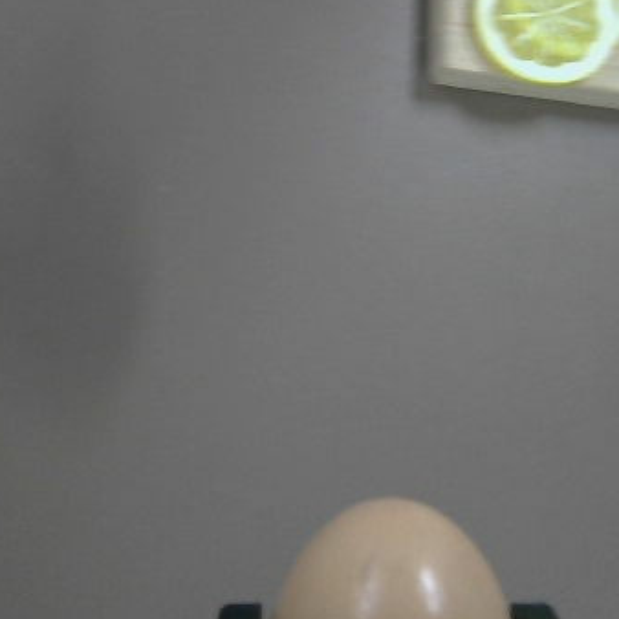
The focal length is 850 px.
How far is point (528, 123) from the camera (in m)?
0.36
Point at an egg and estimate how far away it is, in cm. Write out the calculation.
Location: (392, 559)
Endpoints: (297, 560), (486, 560)
Apparent size = 486 − 297 = 189 px
Actual size ≈ 3.5 cm
Depth = focal length × actual size / apparent size = 850 × 3.5 / 189 = 15.7 cm
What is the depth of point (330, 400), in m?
0.31
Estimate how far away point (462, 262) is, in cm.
33.5
